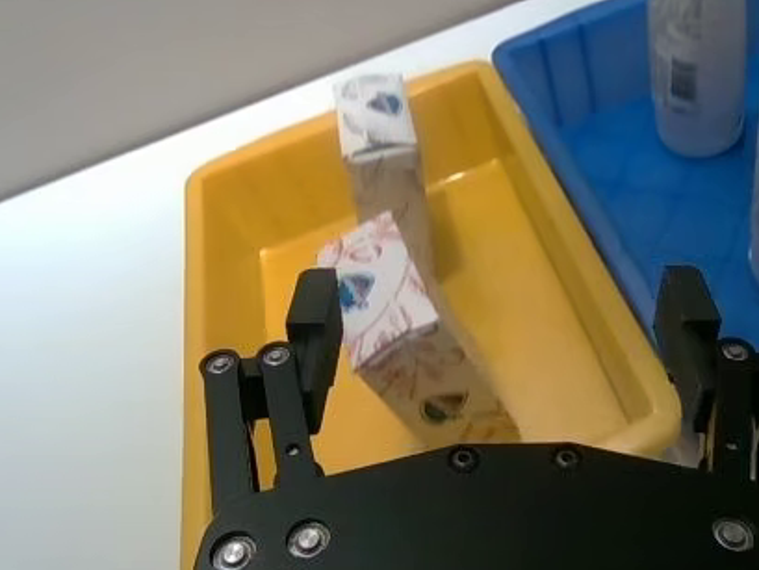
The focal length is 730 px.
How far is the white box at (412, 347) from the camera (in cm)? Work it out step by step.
Real size ≈ 3.9 cm
Endpoints: (362, 380), (454, 321)
Size in the image = √((454 - 362)² + (380 - 321)²) = 109 px
Distance = focal length × real size / size in the image = 730 × 3.9 / 109 = 26.1 cm
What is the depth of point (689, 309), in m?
0.164
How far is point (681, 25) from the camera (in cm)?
36.5
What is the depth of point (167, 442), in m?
0.388
